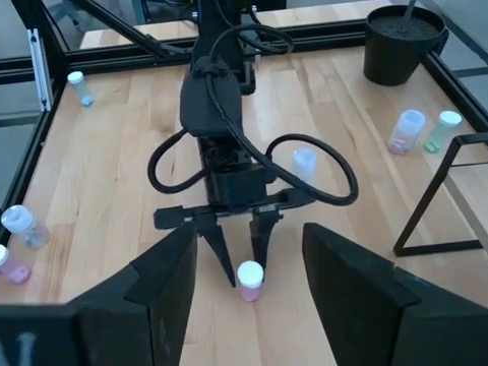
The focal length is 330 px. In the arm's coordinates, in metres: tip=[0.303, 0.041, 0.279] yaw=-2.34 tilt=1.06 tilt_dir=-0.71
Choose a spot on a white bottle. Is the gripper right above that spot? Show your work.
White bottle: at (412, 121)
Spot straight below the gripper: below the picture
Gap right in the picture ≈ 0.238 m
Gap up in the picture ≈ 0.303 m
Picture right, in the arm's axes = (cos(yaw), sin(yaw)) = (cos(-2.34), sin(-2.34)) = (-0.696, -0.718)
Picture up, in the arm's axes = (-sin(yaw), cos(yaw)) = (0.718, -0.696)
Move = gap right · picture right + gap up · picture up = 0.238 · (-0.696, -0.718) + 0.303 · (0.718, -0.696) = (0.052, -0.382) m
Target = tip + move = (0.303, 0.041) + (0.052, -0.382) = (0.355, -0.341) m
Length of the move = √(0.052² + (-0.382)²) = 0.386 m
Lined up (within 0.02 m)? 0.386 ≥ 0.02, so no
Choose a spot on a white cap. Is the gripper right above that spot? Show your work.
White cap: at (251, 270)
Spot straight below the gripper: below the picture
Gap right in the picture ≈ 0.001 m
Gap up in the picture ≈ 0.091 m
Picture right, in the arm's axes = (cos(yaw), sin(yaw)) = (cos(-2.34), sin(-2.34)) = (-0.696, -0.718)
Picture up, in the arm's axes = (-sin(yaw), cos(yaw)) = (0.718, -0.696)
Move = gap right · picture right + gap up · picture up = 0.001 · (-0.696, -0.718) + 0.091 · (0.718, -0.696) = (0.065, -0.064) m
Target = tip + move = (0.303, 0.041) + (0.065, -0.064) = (0.368, -0.023) m
Length of the move = √(0.065² + (-0.064)²) = 0.091 m
Lined up (within 0.02 m)? 0.091 ≥ 0.02, so no
